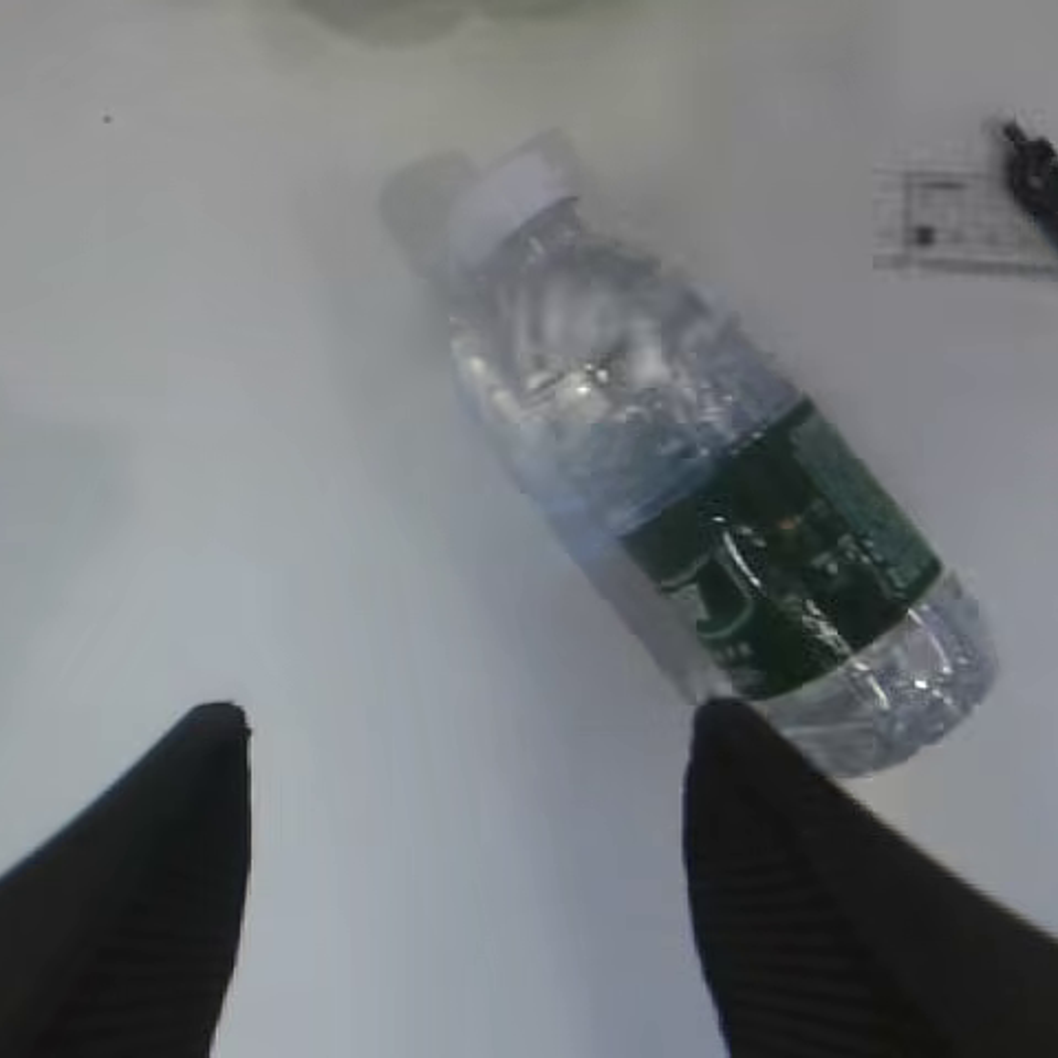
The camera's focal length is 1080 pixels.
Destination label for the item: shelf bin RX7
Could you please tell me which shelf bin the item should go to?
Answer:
The item should go to shelf bin RX7.
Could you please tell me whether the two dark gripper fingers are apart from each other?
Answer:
Yes, there is a wide gap between the two dark fingers.
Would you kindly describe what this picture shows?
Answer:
A clear plastic bottle with a green label and a white cap lies on a pale surface, with two dark gripper fingers at the bottom of the view and part of a black object at the right edge.
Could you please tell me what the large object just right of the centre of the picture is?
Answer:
A clear plastic bottle
